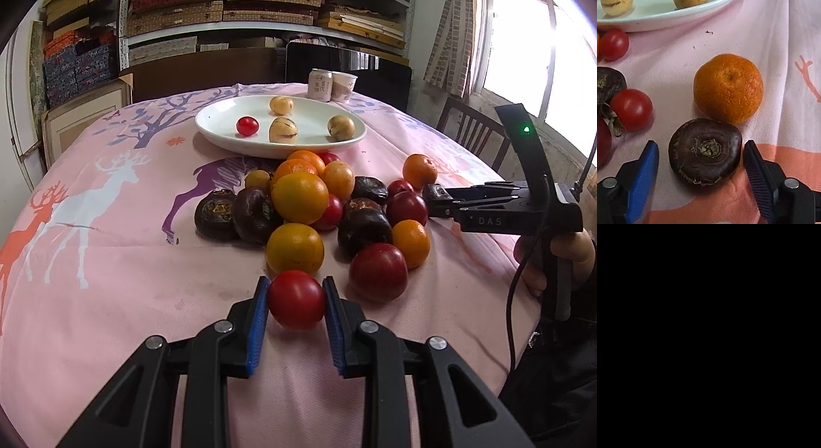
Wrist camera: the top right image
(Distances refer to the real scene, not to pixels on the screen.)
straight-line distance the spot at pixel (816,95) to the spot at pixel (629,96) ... 14.8 centimetres
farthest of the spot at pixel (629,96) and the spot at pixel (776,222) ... The spot at pixel (629,96)
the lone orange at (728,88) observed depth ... 11.4 centimetres
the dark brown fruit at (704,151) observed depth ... 10.8 centimetres
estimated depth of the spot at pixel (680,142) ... 11.0 centimetres
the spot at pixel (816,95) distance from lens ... 15.4 centimetres
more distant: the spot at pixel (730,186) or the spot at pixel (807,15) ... The spot at pixel (807,15)
